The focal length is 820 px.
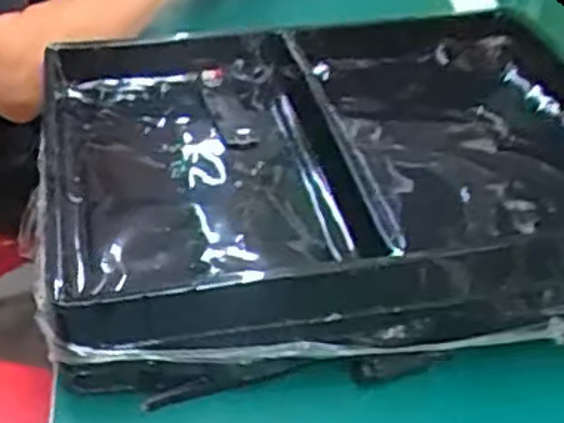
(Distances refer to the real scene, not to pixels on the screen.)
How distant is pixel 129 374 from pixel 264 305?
83mm

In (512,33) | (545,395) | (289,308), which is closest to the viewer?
(289,308)

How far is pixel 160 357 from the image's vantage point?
0.435 m

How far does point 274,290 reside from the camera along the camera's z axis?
0.437 metres

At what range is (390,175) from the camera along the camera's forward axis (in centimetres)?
55.1

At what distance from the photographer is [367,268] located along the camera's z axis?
0.447 metres

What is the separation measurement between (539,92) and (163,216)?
312mm

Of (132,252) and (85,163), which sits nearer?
(132,252)

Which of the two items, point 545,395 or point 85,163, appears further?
point 85,163

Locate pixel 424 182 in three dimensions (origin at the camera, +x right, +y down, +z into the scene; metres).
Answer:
(0.090, -0.018, 0.559)

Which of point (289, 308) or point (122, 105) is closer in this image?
point (289, 308)

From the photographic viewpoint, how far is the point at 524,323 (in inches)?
19.35

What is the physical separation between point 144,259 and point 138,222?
1.45 inches

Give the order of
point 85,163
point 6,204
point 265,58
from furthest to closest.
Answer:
point 6,204
point 265,58
point 85,163

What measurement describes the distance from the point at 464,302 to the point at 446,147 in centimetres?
14.1

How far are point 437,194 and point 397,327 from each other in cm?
11.7

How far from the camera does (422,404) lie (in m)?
0.467

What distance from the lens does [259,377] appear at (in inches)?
18.13

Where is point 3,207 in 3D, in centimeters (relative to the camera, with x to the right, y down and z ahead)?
(-32.7, -0.5, 93.7)

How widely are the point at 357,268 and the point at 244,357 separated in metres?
0.077

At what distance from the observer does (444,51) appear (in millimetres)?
710

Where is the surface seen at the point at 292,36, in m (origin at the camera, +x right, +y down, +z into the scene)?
(0.006, -0.132, 0.636)

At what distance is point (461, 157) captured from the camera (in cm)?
57.0
